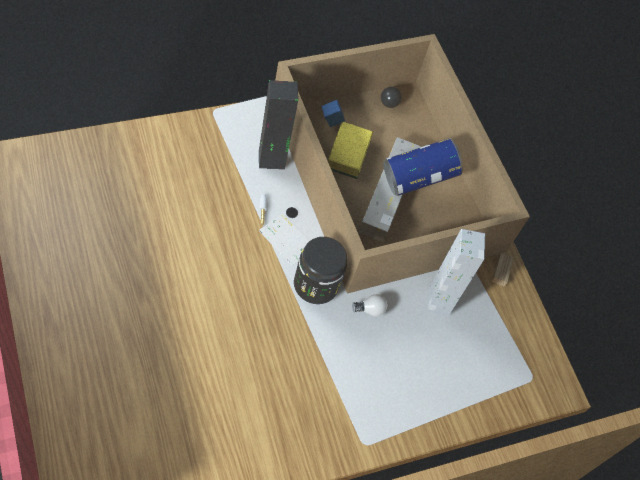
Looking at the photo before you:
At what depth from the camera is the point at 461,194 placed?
1.628 metres

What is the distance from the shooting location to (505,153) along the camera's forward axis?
8.978 feet

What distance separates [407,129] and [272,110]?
330mm

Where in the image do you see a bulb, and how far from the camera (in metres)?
[371, 305], 1.459 metres

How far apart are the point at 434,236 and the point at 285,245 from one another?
255mm

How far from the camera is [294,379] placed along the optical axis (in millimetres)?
1412

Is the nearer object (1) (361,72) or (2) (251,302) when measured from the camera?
(2) (251,302)

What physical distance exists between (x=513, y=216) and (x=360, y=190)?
277mm

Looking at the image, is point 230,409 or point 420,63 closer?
point 230,409

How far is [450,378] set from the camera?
1450mm

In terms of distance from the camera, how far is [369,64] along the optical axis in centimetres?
164.4

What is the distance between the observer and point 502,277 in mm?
1541

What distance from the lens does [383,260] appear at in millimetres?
1431

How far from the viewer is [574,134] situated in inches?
110.75

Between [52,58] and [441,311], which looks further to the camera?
[52,58]

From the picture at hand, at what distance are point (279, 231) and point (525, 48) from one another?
171.9 centimetres

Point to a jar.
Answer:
(320,270)

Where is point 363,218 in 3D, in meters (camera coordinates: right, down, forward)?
(0.075, -0.037, 1.573)

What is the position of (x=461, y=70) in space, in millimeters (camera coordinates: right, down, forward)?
(447, -536, 2877)
